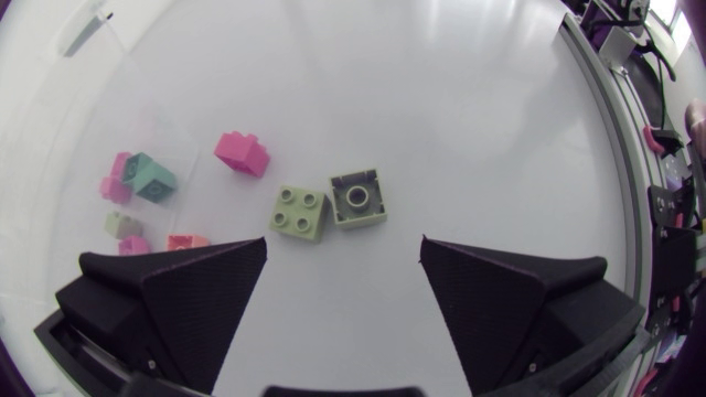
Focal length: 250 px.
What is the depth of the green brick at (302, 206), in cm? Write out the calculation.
Physical size ≈ 3.0 cm
Endpoints: (294, 235), (307, 189)
Size in pixels = √((307 - 294)² + (235 - 189)²) = 48 px
Depth = focal length · physical size / size in pixels = 250 · 3.0 / 48 = 15.6 cm
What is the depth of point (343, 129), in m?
0.198
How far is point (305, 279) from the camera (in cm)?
15.9
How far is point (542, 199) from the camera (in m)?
0.151
